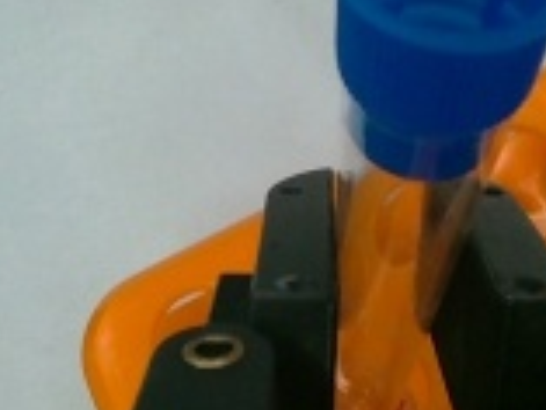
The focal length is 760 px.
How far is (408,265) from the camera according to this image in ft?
0.239

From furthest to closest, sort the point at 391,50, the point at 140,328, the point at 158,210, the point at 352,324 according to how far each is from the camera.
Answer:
the point at 158,210 → the point at 140,328 → the point at 352,324 → the point at 391,50

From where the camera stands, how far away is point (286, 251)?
81 mm

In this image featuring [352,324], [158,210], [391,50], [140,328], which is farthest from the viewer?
[158,210]

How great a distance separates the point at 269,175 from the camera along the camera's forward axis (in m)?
0.203

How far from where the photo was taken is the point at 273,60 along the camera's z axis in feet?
0.713

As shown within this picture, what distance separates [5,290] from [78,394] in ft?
0.114

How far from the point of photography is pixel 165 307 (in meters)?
0.139

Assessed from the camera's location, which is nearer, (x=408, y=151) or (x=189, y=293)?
(x=408, y=151)

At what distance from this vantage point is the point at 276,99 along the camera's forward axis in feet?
0.696

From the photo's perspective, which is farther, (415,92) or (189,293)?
(189,293)

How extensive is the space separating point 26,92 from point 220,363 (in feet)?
0.575

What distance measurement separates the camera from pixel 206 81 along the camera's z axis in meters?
0.217

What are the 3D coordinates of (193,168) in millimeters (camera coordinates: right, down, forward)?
(-21, -10, 206)

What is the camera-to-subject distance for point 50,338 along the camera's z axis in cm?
19.1

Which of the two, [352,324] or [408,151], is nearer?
[408,151]

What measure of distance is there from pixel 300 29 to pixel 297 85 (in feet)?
0.064

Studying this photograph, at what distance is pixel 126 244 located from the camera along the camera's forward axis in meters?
0.199

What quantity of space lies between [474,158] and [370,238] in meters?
0.015

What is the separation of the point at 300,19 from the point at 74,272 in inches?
3.81

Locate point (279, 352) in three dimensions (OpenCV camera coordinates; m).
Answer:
(0.001, 0.014, 0.074)

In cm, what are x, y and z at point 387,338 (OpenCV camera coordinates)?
(1.3, 1.5, 8.5)

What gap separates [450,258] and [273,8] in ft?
0.538
